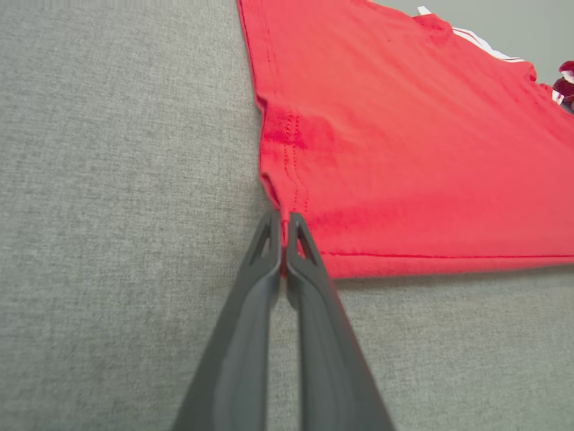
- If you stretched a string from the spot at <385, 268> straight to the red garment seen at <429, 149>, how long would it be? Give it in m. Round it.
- 0.10 m.
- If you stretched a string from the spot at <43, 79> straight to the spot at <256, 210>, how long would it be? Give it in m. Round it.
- 0.11 m.
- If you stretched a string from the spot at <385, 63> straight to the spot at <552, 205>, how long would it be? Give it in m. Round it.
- 0.17 m.
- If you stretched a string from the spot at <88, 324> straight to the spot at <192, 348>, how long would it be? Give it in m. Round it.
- 0.03 m.
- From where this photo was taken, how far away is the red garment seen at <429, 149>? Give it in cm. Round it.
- 20 cm.
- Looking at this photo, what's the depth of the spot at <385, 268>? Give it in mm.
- 144 mm.
